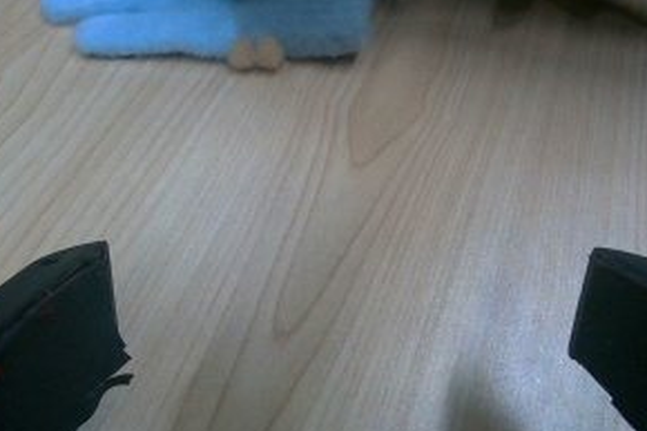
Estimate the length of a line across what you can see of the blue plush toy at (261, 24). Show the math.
True size ≈ 10.5 cm
Opposite edges: (76, 24), (369, 24)
Apparent size = 369 − 76 = 293 px
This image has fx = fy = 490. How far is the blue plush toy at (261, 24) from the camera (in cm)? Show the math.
Distance = focal length × true size / apparent size = 490 × 10.5 / 293 = 17.6 cm
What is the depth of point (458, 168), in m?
0.15
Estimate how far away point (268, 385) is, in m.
0.11
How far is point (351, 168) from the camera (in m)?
0.15
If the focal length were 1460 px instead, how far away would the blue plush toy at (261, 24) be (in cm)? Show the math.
Distance = focal length × true size / apparent size = 1460 × 10.5 / 293 = 52.3 cm
